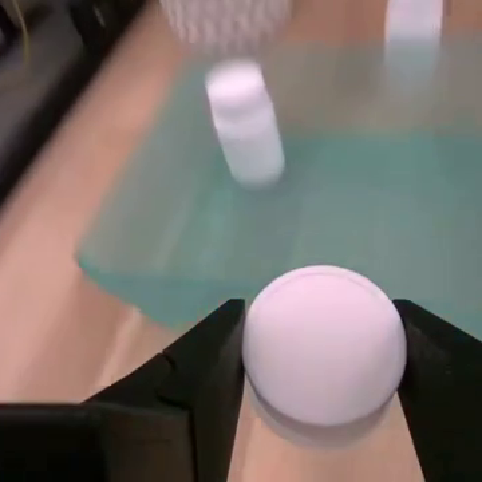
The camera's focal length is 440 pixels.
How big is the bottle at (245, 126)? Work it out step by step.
Physical size ≈ 8.3 cm
Opposite edges: (231, 60), (258, 187)
Apparent size = sqrt((258 - 231)^2 + (187 - 60)^2) = 130 px
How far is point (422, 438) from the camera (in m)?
0.085
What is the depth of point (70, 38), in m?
2.364
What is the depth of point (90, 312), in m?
0.268
